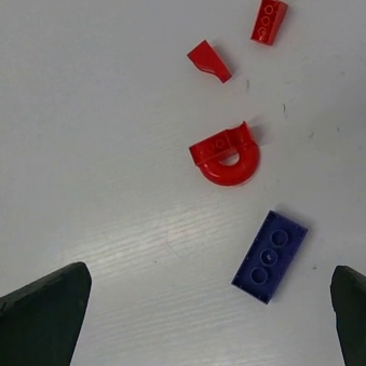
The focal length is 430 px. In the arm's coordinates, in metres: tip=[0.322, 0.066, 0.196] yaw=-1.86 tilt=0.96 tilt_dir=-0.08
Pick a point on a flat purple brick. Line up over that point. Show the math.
Flat purple brick: pixel (270, 255)
Where the gripper would land: (286, 260)
Error right in the picture ≈ -0.012 m
Error up in the picture ≈ 0.004 m
Picture right, in the arm's axes = (cos(yaw), sin(yaw)) = (cos(-1.86), sin(-1.86)) = (-0.285, -0.958)
Picture up, in the arm's axes = (-sin(yaw), cos(yaw)) = (0.958, -0.285)
Move = error right · picture right + error up · picture up = -0.012 · (-0.285, -0.958) + 0.004 · (0.958, -0.285) = (0.007, 0.010) m
New position = tip + move = (0.322, 0.066) + (0.007, 0.010) = (0.329, 0.076) m
Length of the move = √(0.007² + 0.010²) = 0.012 m
Lined up before the move (within 0.02 m)? 0.012 < 0.02, so yes
